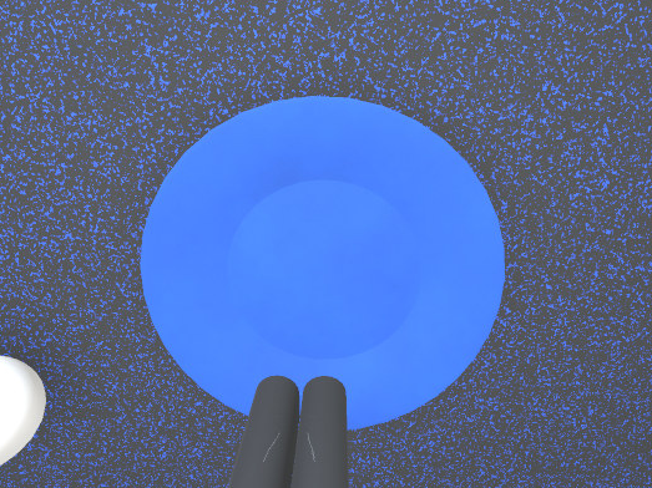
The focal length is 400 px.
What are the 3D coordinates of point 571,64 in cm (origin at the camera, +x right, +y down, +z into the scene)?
(13.0, -9.5, 20.3)

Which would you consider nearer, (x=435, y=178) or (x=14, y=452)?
(x=435, y=178)

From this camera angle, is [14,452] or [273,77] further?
[14,452]

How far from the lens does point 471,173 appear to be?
205 millimetres

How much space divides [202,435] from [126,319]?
100 mm

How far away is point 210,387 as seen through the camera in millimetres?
254

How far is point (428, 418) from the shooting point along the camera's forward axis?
0.919 ft

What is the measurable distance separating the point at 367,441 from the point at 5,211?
0.272m

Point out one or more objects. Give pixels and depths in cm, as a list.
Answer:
- plate [323, 257]: 23.9 cm

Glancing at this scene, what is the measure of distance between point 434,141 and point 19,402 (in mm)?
273

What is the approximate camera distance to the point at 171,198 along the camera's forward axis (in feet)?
0.710

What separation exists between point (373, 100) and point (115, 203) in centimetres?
15.8

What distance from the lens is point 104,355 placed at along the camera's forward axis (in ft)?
0.887

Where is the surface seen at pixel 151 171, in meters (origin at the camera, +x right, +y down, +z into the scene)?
(-0.098, -0.041, 0.229)

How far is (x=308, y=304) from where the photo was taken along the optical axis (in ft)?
0.818

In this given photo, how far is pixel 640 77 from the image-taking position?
204 millimetres

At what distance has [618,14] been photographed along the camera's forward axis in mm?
195
